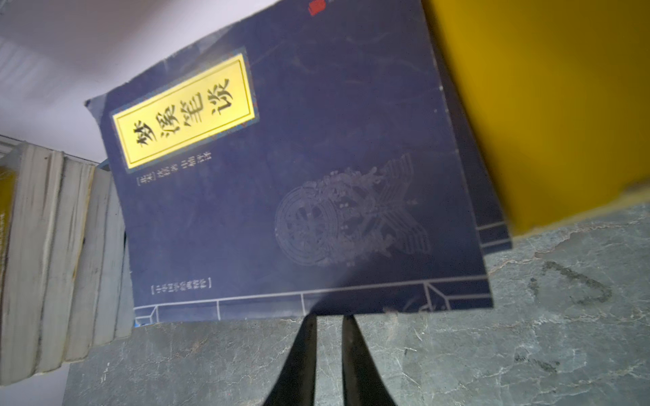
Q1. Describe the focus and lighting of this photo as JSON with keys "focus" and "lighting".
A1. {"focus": "somewhat soft, with the large cover characters still readable", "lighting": "dim and uneven, with a brighter pale area at the upper left"}

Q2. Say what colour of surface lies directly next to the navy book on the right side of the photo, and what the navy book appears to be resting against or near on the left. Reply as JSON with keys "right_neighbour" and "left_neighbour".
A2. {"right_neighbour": "a yellow item", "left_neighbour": "a row of books or paper stacks with pale page edges"}

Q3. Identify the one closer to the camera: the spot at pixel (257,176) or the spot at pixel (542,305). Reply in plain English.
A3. Between the spot at pixel (257,176) and the spot at pixel (542,305), the one more in the foreground is the spot at pixel (257,176).

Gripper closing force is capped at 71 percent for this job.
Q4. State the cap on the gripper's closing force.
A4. The gripper's closing force is capped at 71 percent.

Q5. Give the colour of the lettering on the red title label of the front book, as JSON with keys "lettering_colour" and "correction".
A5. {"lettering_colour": "black", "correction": "the title label is yellow, not red"}

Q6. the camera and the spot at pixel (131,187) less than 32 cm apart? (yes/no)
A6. Yes.

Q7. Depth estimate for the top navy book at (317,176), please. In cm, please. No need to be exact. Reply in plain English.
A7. The estimated depth of the top navy book at (317,176) from the camera is 10 cm.

